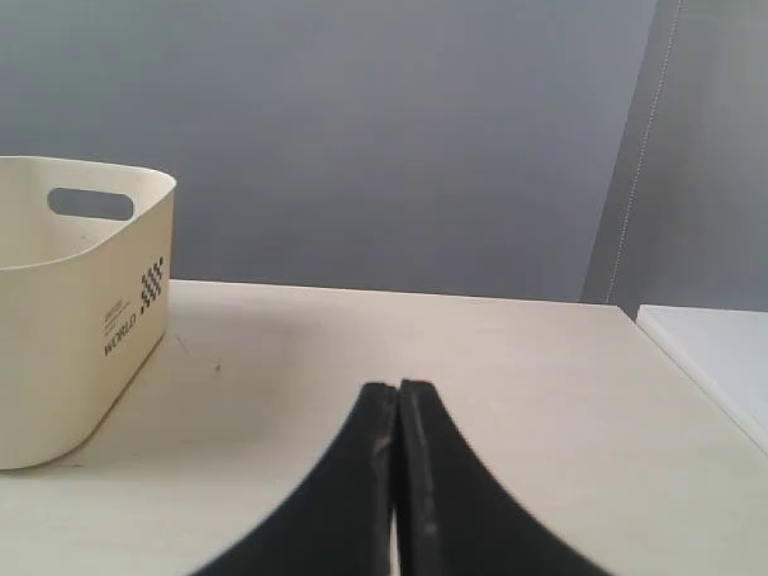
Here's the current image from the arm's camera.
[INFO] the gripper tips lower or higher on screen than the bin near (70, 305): Lower
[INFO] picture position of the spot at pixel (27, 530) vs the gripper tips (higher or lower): Lower
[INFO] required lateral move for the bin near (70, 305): Left
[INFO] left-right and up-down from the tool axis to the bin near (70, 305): 0.193 m left and 0.084 m down
